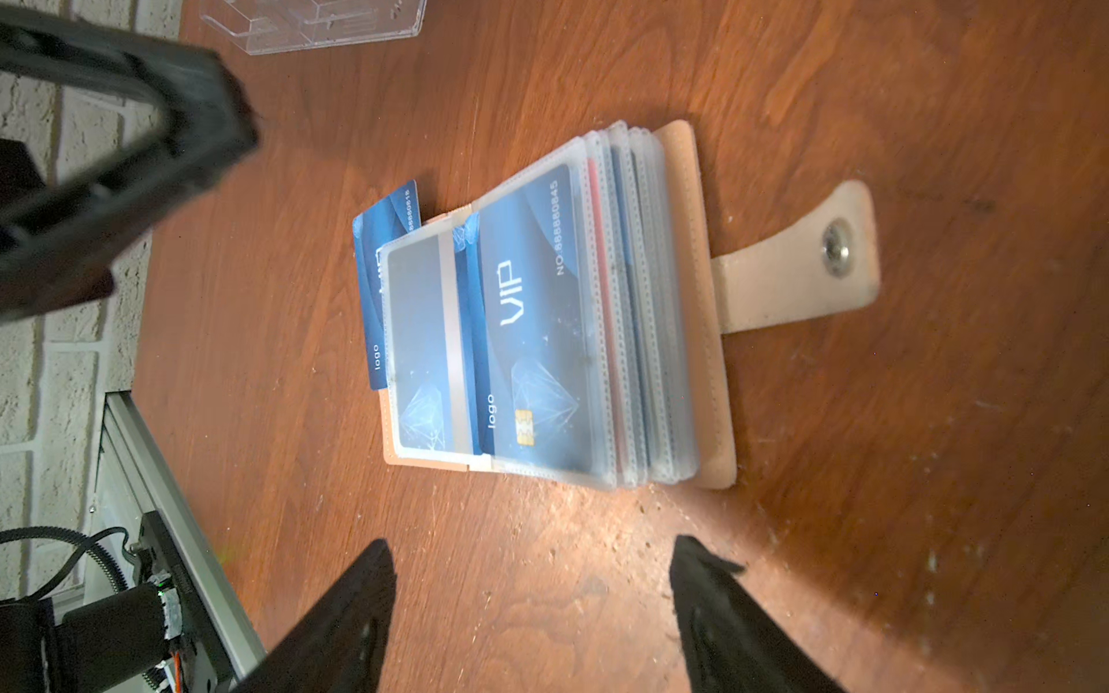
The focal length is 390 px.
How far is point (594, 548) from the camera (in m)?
0.137
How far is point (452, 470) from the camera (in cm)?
17.6
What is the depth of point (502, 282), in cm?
13.0
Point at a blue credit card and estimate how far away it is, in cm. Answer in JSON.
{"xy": [521, 287], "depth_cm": 12.4}
